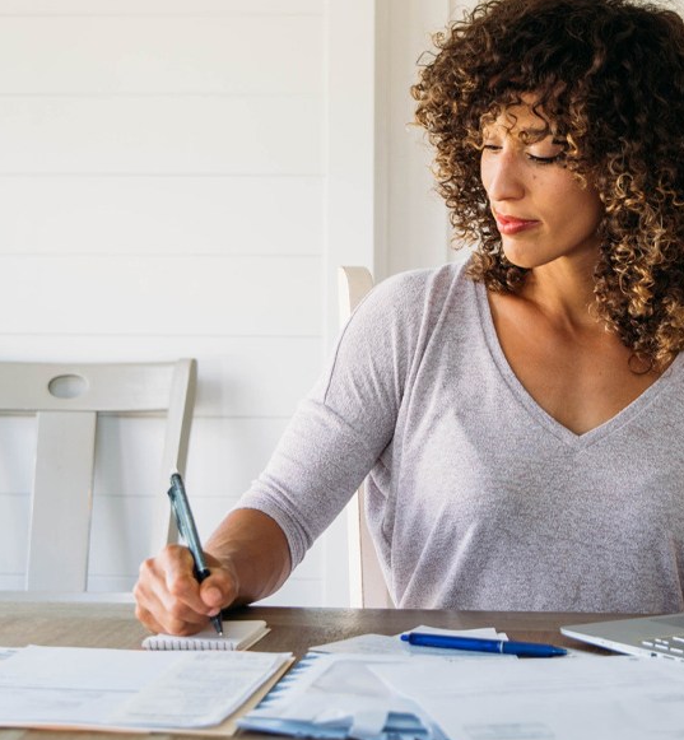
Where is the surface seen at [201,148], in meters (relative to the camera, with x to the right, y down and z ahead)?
(-0.26, -0.42, 2.37)

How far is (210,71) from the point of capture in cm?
235

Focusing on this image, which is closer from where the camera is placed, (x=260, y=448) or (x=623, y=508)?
(x=623, y=508)

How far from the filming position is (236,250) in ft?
7.79

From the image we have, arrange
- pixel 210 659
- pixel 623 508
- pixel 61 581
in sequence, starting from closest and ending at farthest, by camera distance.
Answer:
pixel 210 659 → pixel 623 508 → pixel 61 581

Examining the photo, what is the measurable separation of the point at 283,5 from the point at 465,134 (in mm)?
956

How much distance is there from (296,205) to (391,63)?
34 centimetres

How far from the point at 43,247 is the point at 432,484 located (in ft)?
4.23

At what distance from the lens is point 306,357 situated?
2375mm

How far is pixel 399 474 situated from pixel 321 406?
115 millimetres

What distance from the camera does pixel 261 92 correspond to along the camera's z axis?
235 centimetres

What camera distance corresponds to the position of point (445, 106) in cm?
149

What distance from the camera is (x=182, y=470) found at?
232 cm

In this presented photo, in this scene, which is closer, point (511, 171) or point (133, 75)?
point (511, 171)

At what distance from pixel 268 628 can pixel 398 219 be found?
151 centimetres

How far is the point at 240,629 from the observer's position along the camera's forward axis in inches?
39.5

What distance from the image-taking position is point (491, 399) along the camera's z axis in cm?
137

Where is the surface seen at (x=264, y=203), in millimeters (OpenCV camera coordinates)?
(-146, -314, 2367)

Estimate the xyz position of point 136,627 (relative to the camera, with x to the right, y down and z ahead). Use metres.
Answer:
(-0.17, 0.21, 1.02)

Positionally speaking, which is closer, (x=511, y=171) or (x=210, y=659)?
(x=210, y=659)

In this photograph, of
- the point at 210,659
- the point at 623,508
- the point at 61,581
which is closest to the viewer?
the point at 210,659

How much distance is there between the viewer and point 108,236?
2.38 m

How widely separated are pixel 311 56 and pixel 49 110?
507 mm
